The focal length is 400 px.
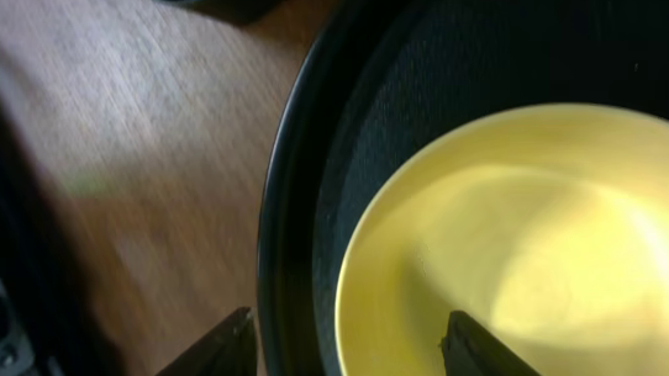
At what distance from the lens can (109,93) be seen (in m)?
0.208

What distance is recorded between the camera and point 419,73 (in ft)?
0.519

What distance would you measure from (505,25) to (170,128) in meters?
0.156

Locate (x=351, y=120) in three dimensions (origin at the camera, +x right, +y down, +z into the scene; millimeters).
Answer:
(7, -28, 165)

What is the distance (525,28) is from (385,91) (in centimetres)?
5.7

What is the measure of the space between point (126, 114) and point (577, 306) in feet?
0.714

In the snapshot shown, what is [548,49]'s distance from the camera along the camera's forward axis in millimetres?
145

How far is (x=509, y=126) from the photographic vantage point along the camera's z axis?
0.365 ft

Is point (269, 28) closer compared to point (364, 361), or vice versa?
point (364, 361)

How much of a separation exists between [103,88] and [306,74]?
124 millimetres

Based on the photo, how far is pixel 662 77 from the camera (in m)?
0.134

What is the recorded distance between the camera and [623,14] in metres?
0.137

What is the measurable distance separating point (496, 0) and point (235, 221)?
0.144 m

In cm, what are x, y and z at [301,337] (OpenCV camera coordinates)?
(-1.3, 6.1, 16.5)

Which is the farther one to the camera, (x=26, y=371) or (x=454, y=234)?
(x=26, y=371)

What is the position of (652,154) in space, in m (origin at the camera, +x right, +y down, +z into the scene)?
(0.087, -0.009, 0.106)

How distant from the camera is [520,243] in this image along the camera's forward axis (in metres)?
0.145

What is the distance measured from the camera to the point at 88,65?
0.212m

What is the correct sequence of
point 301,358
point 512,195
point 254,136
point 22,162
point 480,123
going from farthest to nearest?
point 22,162, point 254,136, point 301,358, point 512,195, point 480,123

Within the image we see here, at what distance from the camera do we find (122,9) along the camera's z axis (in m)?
0.205

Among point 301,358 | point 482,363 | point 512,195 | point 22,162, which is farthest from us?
point 22,162

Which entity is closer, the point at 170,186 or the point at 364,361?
the point at 364,361

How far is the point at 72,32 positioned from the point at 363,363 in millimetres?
221
